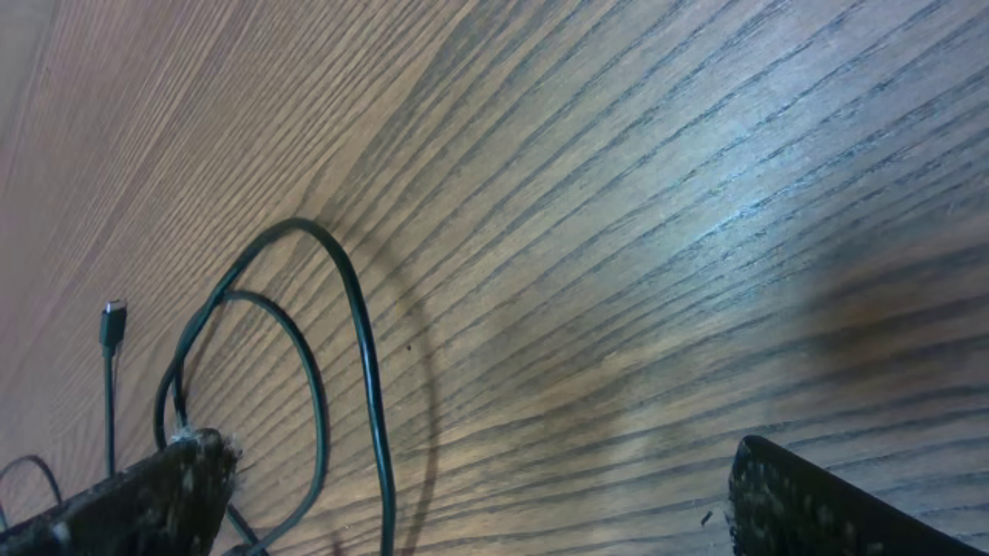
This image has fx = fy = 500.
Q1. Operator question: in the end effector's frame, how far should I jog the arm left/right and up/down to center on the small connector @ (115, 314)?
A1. 23.6 centimetres to the left, then 8.0 centimetres down

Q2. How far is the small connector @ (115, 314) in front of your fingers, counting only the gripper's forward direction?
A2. 19.9 centimetres

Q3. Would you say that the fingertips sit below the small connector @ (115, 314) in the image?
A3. yes

